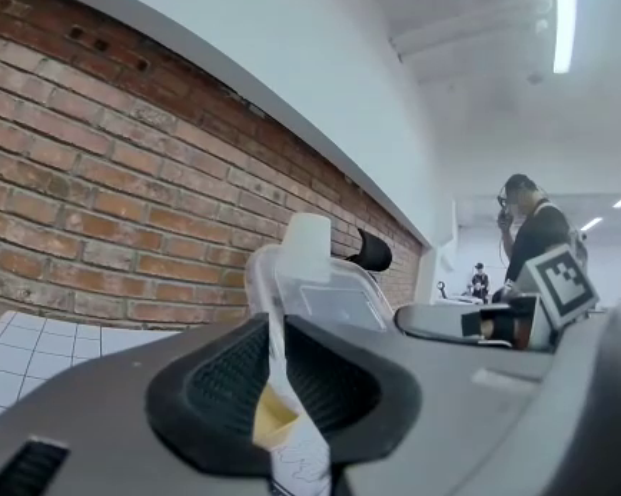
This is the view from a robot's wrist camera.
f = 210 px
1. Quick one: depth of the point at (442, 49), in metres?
1.286 m
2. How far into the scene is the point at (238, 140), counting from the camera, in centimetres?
56.2 cm
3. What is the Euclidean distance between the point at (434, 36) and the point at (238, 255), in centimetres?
213.3 cm
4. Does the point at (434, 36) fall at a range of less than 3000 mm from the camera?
yes
